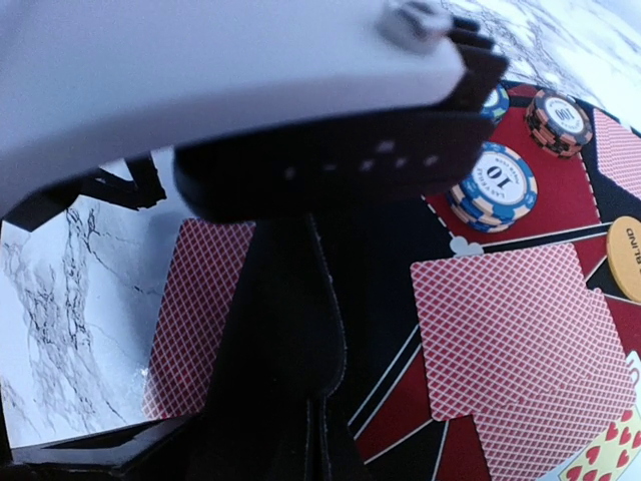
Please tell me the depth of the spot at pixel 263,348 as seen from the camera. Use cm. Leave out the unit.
10.6
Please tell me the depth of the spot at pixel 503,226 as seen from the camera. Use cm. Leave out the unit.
13.5
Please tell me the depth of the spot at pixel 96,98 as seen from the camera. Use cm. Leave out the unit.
2.2
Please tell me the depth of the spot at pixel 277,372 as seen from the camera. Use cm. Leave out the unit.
10.1
